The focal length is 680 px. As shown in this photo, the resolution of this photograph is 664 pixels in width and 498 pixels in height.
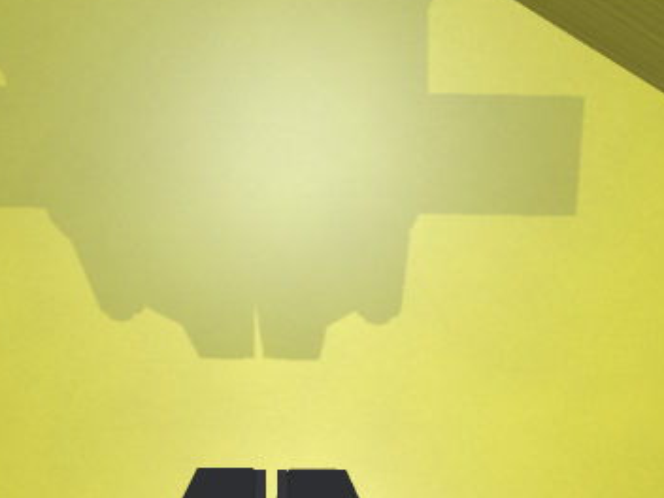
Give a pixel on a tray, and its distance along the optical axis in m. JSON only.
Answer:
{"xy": [278, 238], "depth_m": 0.129}

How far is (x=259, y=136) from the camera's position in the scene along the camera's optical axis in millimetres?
126

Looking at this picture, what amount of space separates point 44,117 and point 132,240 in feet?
0.090

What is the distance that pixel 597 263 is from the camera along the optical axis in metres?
0.134

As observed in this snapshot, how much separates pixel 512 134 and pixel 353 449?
0.067 m

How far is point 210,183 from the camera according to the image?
0.126 m

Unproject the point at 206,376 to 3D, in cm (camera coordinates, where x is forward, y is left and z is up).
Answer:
(13.0, 2.4, -2.5)

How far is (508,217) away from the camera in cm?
13.2

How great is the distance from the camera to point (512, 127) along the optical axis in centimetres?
13.0

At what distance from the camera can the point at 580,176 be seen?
132 mm

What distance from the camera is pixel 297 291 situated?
0.426 ft

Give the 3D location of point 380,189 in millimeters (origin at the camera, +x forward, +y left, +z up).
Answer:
(129, -9, 11)

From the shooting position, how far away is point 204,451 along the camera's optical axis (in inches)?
5.20
